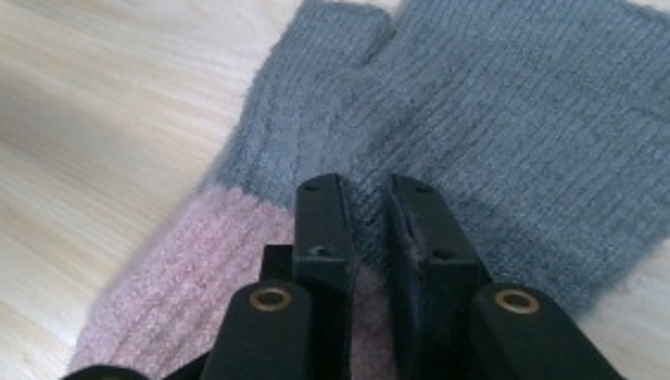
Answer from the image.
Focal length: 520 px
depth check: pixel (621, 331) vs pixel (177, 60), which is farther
Pixel (177, 60) is the farther one.
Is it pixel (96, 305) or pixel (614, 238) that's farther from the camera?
It's pixel (96, 305).
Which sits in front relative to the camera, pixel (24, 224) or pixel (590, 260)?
The nearer one is pixel (590, 260).
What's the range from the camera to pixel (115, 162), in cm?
Its depth is about 19 cm.
